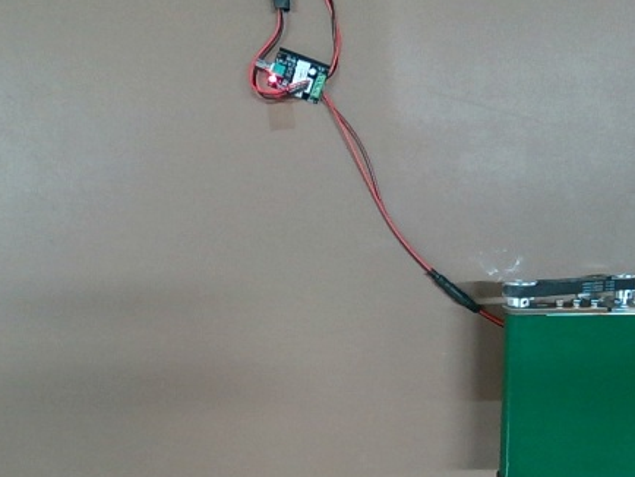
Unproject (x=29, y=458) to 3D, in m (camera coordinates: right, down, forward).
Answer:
(-0.298, 0.227, 0.554)

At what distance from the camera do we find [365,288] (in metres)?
0.543

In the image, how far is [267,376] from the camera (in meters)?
0.548

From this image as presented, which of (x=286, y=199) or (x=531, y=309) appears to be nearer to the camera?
(x=531, y=309)

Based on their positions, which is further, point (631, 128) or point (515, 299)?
point (631, 128)

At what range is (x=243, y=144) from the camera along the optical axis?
1.751ft

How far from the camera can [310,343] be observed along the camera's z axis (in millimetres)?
546

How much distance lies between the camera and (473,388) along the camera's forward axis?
0.549 m

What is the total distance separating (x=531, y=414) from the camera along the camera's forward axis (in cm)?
47.9

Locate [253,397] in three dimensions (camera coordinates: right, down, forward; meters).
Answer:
(-0.063, 0.158, 0.550)

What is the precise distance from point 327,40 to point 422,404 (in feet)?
1.164

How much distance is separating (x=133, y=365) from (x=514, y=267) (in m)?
0.380

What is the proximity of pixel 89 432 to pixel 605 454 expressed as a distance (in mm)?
483

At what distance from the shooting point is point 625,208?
0.537 metres

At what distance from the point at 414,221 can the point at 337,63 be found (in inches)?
6.32

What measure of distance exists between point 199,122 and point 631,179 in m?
0.400

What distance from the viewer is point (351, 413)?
0.551 meters

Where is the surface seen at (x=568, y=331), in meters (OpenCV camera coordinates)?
(0.208, 0.078, 0.474)

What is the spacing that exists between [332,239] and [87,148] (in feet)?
0.812

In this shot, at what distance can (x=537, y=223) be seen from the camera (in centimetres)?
53.9
